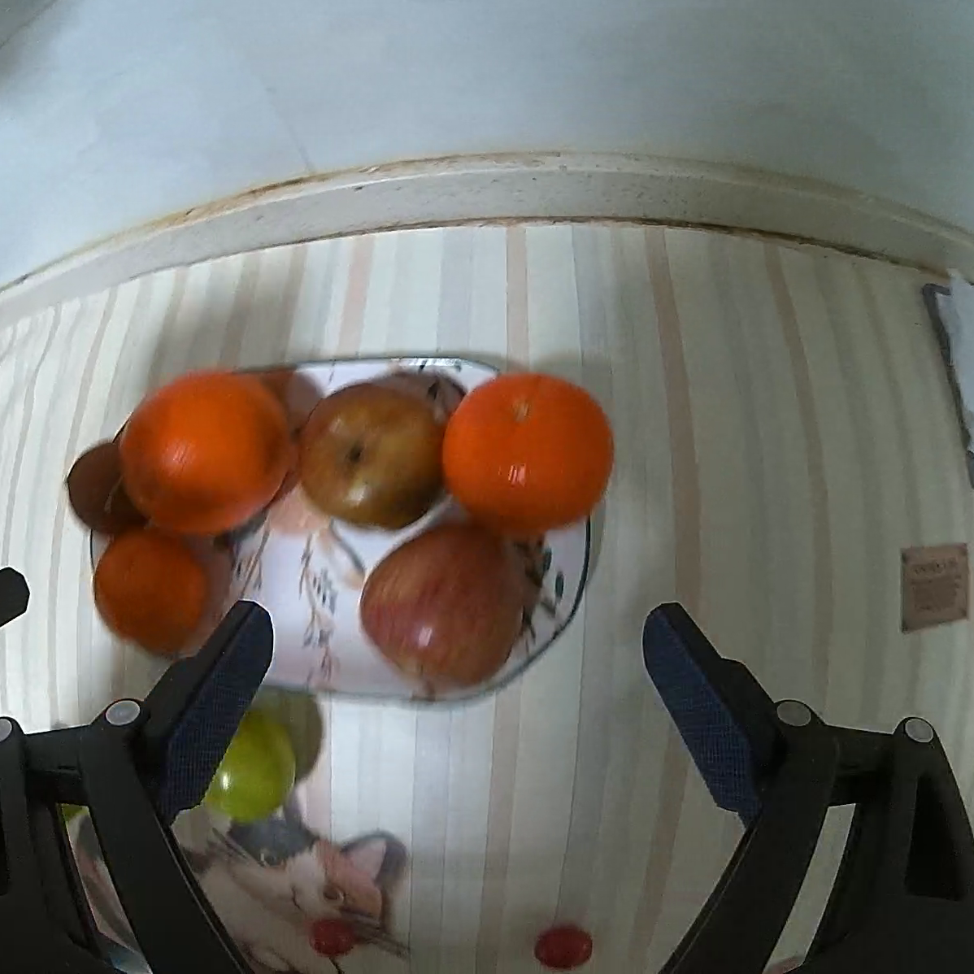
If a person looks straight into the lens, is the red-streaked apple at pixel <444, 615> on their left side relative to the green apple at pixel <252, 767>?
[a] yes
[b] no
a
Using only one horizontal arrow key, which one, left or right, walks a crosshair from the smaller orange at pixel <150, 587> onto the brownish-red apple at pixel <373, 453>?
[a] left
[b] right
b
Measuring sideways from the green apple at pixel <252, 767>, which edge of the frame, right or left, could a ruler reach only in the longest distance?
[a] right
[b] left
a
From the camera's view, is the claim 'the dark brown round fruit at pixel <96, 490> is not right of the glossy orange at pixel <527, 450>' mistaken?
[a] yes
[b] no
b
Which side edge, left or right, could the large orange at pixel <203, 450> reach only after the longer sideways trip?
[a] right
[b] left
a
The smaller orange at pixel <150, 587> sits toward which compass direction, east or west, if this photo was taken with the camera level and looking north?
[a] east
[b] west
b
